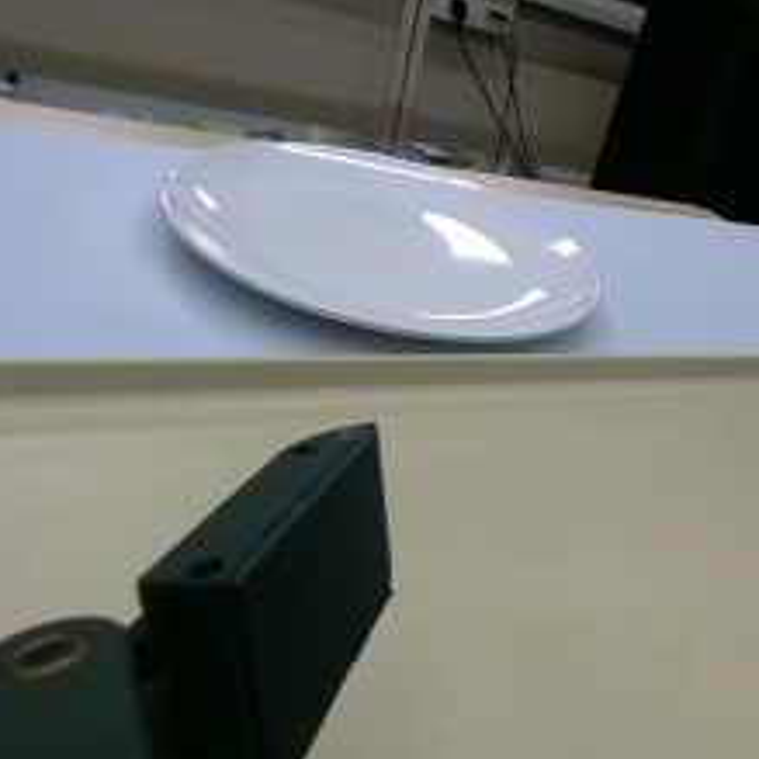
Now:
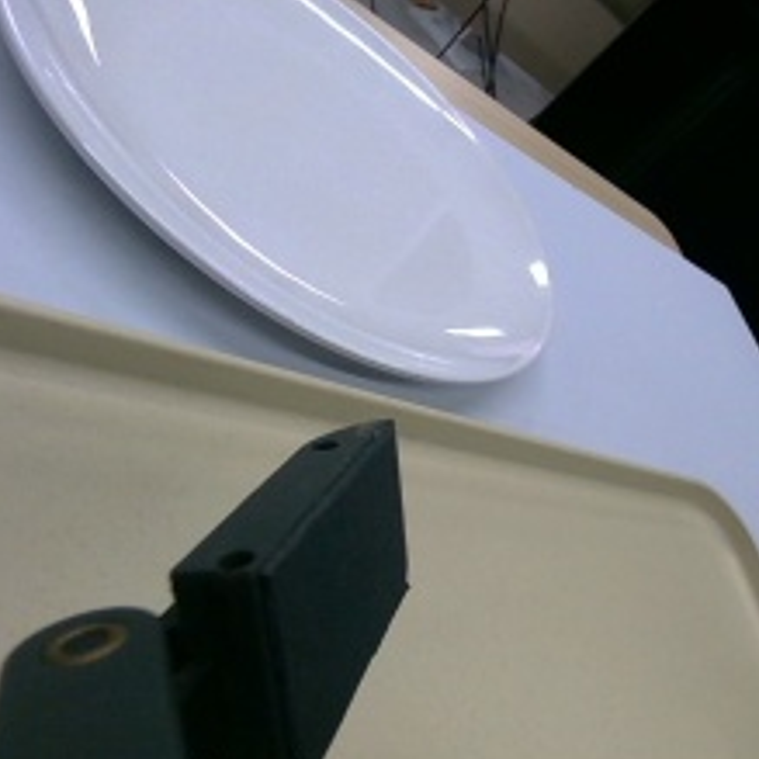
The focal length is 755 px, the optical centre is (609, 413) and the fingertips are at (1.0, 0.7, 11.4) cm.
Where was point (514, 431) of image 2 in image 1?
[592, 355]
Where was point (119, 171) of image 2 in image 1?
[247, 271]
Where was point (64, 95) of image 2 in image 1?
[202, 239]
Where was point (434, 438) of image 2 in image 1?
[523, 372]
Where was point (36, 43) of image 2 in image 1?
[180, 218]
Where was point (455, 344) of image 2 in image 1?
[522, 314]
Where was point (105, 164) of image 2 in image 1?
[236, 269]
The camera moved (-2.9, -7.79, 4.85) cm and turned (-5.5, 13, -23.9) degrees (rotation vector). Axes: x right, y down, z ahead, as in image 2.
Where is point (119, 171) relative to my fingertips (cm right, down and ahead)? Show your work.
Match in image 1: (247, 271)
Lens distortion: small
With the camera's turn undone = (247, 271) rotated by (5.5, -13, 23.9) degrees = (121, -30)
Parallax in y = -30 - 171 = -201 px
Pixels from centre = -30 - 413 = -443 px
Depth = (focal length * move down - pixels from centre * move ahead) / parallax = (755 * (-7.79) - (-443) * 4.85) / (-201) = (-5881.45 - (-2148.55)) / (-201) = -3732.9 / (-201) = 18.6 cm
Right of the camera = (x - centre x) * depth / focal length = (119 - 609) * 18.6 / 755 = -12.1 cm
Down from the camera = (y - centre y) * depth / focal length = (171 - 413) * 18.6 / 755 = -6.0 cm
Offset = (right, down, depth) - fingertips = (-12.1, -6.0, 18.6) - (1.0, 0.7, 11.4) = (-13.1, -6.7, 7.2) cm
If I closed now, would that point be between the fingertips? no
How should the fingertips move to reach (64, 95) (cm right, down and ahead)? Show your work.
Match in image 1: (202, 239)
Lens distortion: small
With the camera's turn undone = (202, 239) rotated by (5.5, -13, 23.9) degrees = (80, -94)
Parallax in y = -94 - 95 = -189 px
Pixels from centre = -94 - 413 = -507 px
Depth = (focal length * move down - pixels from centre * move ahead) / parallax = (755 * (-7.79) - (-507) * 4.85) / (-189) = (-5881.45 - (-2458.95)) / (-189) = -3422.5 / (-189) = 18.1 cm
Right of the camera ~ -13.2 cm
Down from the camera ~ -7.7 cm
Offset = (right, down, depth) - fingertips = (-13.2, -7.7, 18.1) - (1.0, 0.7, 11.4) = (-14.2, -8.4, 6.7) cm
If I closed now, would that point be between the fingertips? no
